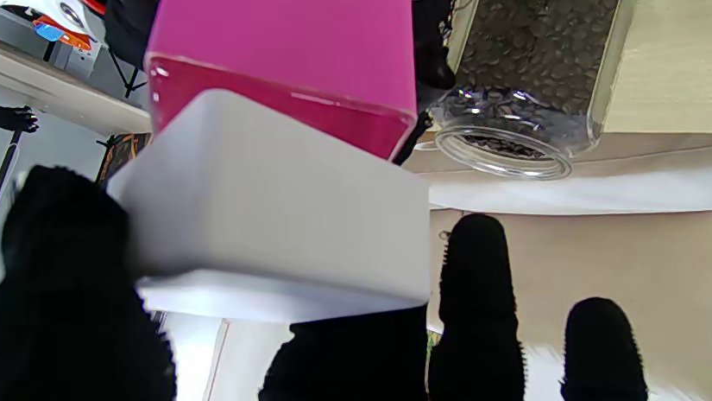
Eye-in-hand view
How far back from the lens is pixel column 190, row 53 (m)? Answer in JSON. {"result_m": 0.101}
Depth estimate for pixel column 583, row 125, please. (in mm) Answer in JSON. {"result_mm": 290}
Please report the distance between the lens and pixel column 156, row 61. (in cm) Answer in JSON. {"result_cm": 10.0}
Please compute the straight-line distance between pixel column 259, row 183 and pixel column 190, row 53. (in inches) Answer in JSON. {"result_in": 1.6}
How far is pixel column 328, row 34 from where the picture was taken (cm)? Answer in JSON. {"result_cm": 11.0}
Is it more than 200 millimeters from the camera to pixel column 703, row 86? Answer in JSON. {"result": true}
